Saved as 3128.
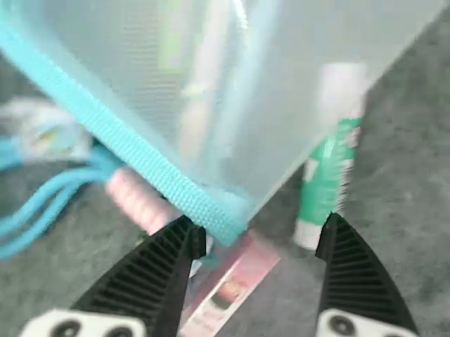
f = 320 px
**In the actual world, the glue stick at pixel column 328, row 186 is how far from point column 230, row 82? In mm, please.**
66

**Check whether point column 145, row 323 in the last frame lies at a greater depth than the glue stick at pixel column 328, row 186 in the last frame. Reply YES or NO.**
NO

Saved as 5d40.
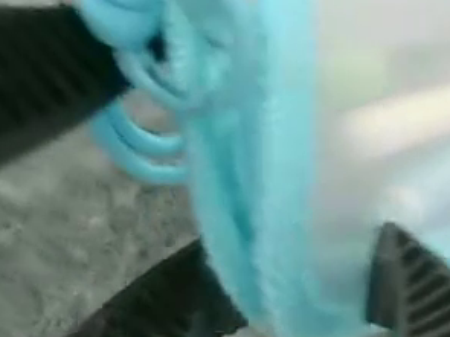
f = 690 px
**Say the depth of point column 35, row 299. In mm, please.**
219

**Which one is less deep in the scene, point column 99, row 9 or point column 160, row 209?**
point column 99, row 9

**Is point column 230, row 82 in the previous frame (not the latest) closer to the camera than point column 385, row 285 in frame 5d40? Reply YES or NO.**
NO

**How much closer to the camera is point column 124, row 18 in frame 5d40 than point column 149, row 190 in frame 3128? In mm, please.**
46

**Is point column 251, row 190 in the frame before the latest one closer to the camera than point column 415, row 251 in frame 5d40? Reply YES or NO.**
NO

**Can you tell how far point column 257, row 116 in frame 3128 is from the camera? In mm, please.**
153

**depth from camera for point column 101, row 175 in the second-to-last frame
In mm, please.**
151

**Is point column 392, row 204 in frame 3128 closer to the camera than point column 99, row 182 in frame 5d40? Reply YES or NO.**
YES

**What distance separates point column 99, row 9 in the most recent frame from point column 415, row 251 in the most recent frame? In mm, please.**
68

